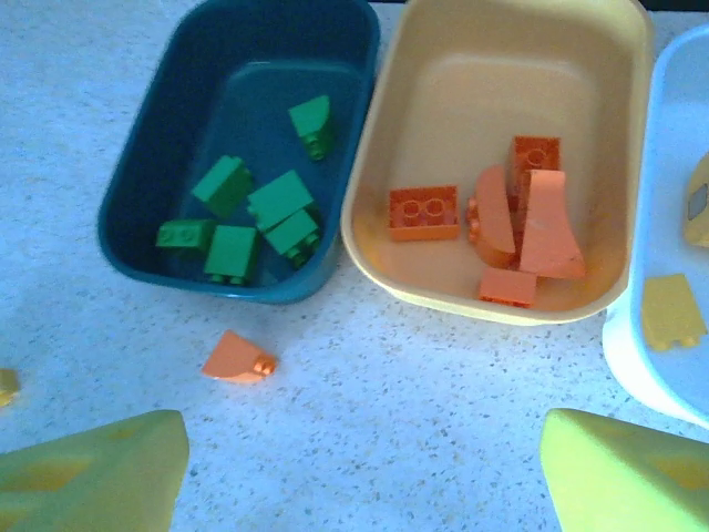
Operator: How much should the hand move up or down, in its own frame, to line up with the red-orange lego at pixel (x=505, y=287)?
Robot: down 5.3 centimeters
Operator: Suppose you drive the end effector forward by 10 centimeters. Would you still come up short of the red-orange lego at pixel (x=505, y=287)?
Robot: yes
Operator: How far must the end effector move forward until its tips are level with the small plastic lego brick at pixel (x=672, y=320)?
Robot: approx. 14.7 centimeters
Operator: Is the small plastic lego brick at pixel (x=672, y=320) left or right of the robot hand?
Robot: right
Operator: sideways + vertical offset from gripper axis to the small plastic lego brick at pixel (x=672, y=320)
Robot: right 18.5 centimeters; down 6.7 centimeters
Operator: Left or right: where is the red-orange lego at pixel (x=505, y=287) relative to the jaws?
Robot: right
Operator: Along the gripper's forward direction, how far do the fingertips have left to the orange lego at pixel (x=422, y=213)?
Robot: approx. 21.8 centimeters
